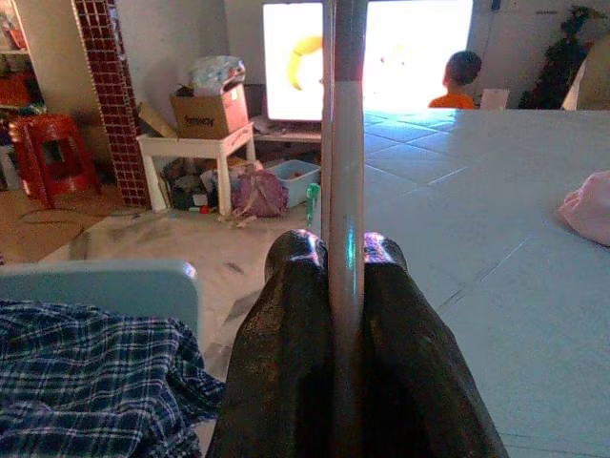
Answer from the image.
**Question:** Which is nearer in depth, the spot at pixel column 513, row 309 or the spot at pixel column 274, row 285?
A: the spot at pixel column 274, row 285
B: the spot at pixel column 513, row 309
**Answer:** A

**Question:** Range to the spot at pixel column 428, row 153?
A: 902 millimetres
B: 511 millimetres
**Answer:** B

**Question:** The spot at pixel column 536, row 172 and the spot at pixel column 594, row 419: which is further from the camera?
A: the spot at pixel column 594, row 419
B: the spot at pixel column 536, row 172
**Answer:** B

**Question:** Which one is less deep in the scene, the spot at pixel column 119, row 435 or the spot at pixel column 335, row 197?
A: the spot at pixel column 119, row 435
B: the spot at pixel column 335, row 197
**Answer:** B

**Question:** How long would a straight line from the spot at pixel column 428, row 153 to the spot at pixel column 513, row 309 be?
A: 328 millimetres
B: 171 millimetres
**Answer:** A

